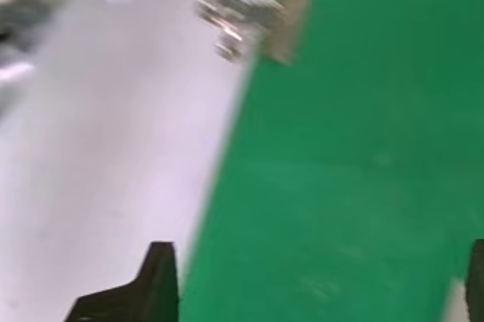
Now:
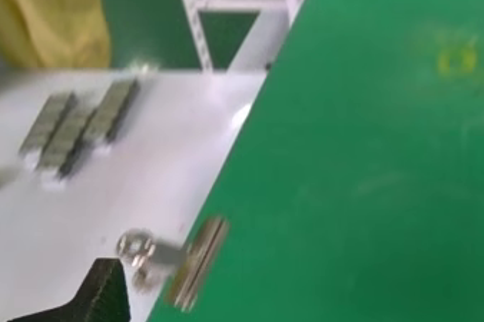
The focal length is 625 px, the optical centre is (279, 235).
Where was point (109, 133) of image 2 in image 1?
out of view
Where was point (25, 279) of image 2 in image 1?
[106, 88]
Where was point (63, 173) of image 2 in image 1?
out of view
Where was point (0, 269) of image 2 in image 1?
[80, 82]
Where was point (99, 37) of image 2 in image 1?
out of view
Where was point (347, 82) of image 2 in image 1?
out of view
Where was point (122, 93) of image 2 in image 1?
out of view
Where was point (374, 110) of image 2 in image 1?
out of view
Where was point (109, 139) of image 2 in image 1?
out of view
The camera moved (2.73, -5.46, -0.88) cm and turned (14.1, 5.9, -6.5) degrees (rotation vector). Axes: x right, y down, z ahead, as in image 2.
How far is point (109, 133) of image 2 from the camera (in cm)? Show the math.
Match in image 1: out of view, so can't triangulate
Depth by eye ≈ 68.7 cm
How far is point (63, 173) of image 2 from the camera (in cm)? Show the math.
Match in image 1: out of view, so can't triangulate
Depth by eye ≈ 65.6 cm
